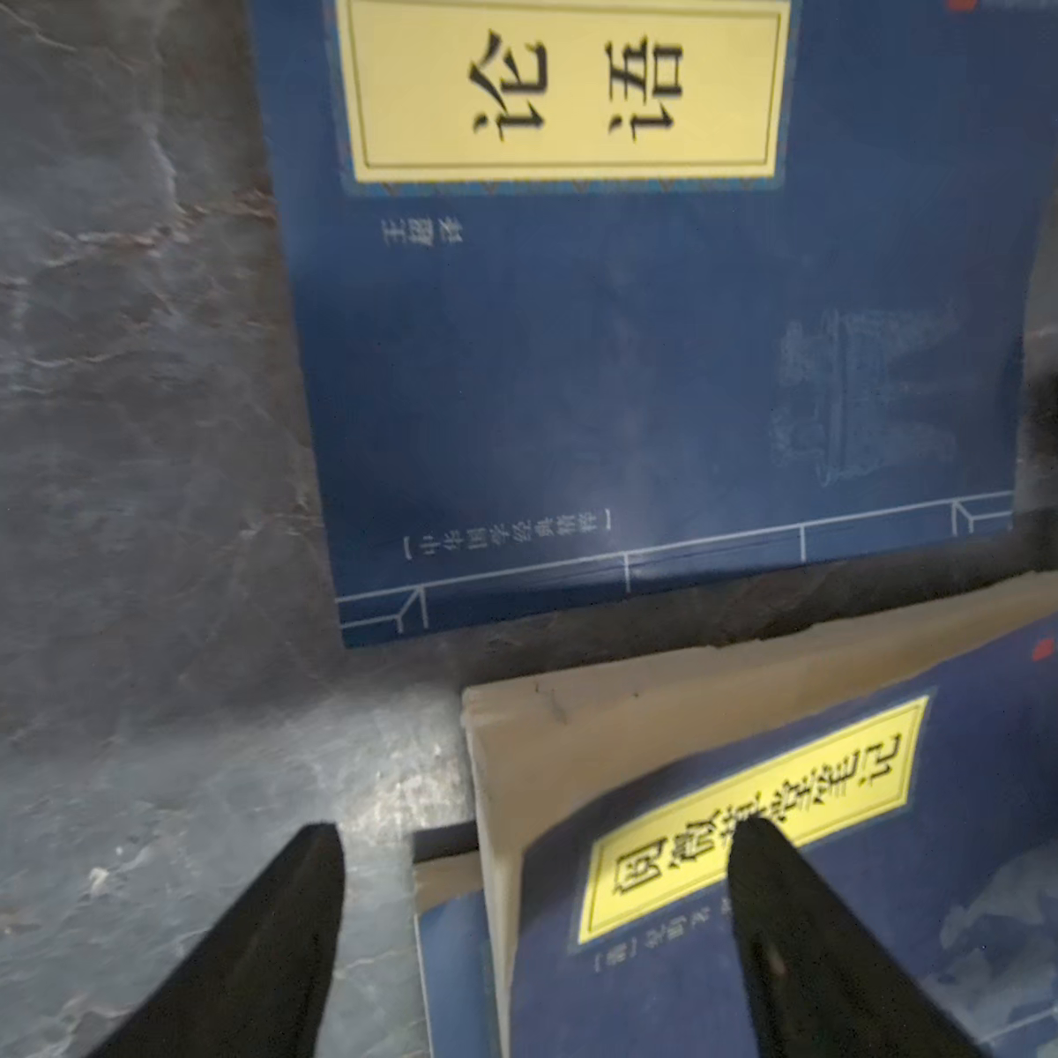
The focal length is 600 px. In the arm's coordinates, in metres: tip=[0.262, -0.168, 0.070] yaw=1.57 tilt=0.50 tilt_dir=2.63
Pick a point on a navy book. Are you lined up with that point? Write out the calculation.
Navy book: pixel (659, 236)
Spot straight below the gripper: (466, 731)
Gap right in the picture ~ 0.039 m
Gap up in the picture ~ 0.108 m
Picture right, in the arm's axes = (cos(yaw), sin(yaw)) = (cos(1.57), sin(1.57)) = (0.001, 1.000)
Picture up, in the arm's axes = (-sin(yaw), cos(yaw)) = (-1.000, 0.001)
Move = gap right * picture right + gap up * picture up = 0.039 * (0.001, 1.000) + 0.108 * (-1.000, 0.001) = (-0.108, 0.039) m
New position = tip + move = (0.262, -0.168) + (-0.108, 0.039) = (0.154, -0.129) m
Distance to move = sqrt((-0.108)**2 + 0.039**2) = 0.115 m
Lined up (within 0.02 m)? 0.115 >= 0.02, so no
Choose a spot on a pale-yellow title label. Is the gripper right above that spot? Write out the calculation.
Pale-yellow title label: pixel (829, 784)
Spot straight below the gripper: (466, 731)
Gap right in the picture ~ 0.073 m
Gap up in the picture ~ -0.003 m
Picture right, in the arm's axes = (cos(yaw), sin(yaw)) = (cos(1.57), sin(1.57)) = (0.001, 1.000)
Picture up, in the arm's axes = (-sin(yaw), cos(yaw)) = (-1.000, 0.001)
Move = gap right * picture right + gap up * picture up = 0.073 * (0.001, 1.000) + (-0.003) * (-1.000, 0.001) = (0.003, 0.073) m
New position = tip + move = (0.262, -0.168) + (0.003, 0.073) = (0.265, -0.095) m
Distance to move = sqrt(0.003**2 + 0.073**2) = 0.073 m
Lined up (within 0.02 m)? 0.073 >= 0.02, so no
